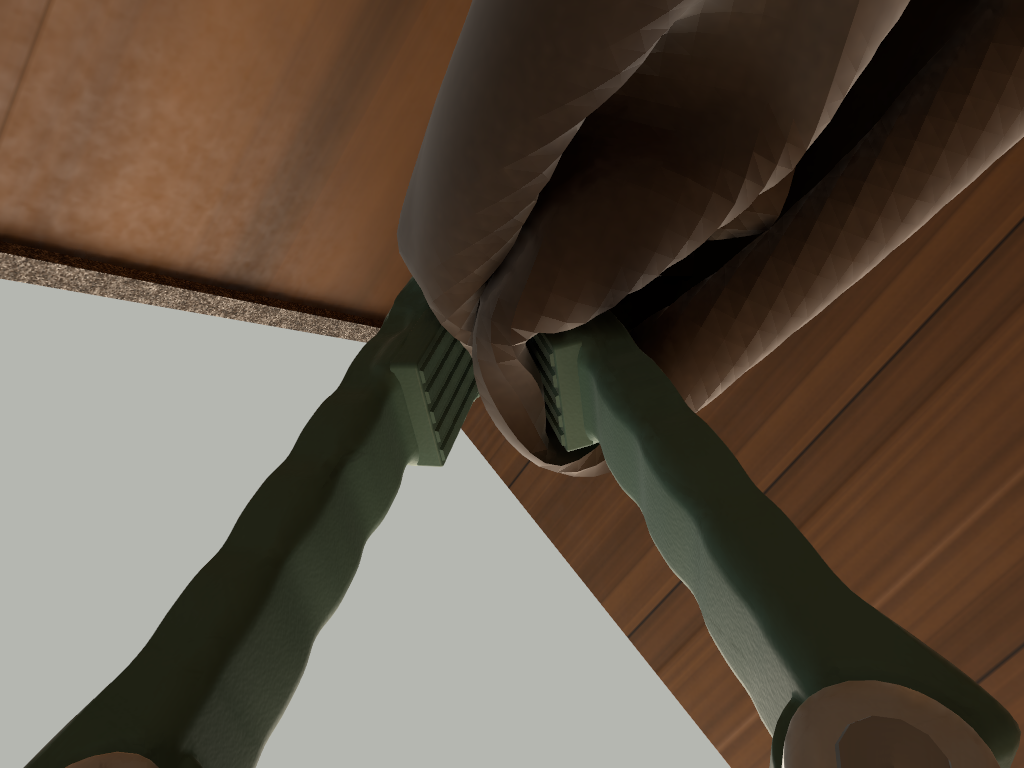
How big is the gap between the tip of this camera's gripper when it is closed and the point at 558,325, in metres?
0.05

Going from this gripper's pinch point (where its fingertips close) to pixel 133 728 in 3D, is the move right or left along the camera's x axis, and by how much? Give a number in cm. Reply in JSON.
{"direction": "left", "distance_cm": 3.8}

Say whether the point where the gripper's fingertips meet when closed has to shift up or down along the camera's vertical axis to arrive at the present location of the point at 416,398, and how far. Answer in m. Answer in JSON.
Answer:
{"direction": "down", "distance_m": 0.020}

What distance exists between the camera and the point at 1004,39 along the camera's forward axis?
119 millimetres

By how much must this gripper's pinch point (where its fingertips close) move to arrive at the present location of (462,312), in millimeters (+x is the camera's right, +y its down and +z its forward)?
(-6, 4, -36)

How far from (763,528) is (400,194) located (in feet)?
8.98

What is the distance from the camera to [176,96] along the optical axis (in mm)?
2017

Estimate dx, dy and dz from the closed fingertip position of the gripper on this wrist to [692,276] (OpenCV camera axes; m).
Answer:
(0.047, -0.008, 0.001)

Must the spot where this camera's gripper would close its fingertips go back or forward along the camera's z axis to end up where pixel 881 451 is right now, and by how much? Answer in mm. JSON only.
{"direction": "forward", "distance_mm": 1747}

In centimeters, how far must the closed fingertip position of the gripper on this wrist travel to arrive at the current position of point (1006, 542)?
199.3

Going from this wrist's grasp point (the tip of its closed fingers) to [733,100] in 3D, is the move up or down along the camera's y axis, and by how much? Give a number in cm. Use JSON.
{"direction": "up", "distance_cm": 2.9}

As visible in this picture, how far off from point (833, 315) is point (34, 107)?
2123 mm

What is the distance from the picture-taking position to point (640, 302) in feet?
0.59

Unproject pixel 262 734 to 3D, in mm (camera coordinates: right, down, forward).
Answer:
(-33, 47, 99)

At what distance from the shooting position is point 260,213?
7.913 ft

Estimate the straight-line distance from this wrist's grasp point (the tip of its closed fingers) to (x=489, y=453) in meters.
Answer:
2.54

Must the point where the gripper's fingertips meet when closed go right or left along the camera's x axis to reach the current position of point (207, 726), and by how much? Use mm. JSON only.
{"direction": "left", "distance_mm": 32}

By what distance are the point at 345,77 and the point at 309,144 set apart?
236 mm

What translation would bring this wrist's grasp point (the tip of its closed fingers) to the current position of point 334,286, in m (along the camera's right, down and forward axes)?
(-0.667, -0.351, 2.634)

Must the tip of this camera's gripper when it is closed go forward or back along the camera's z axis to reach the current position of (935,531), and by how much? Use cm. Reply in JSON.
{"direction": "forward", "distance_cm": 165.8}
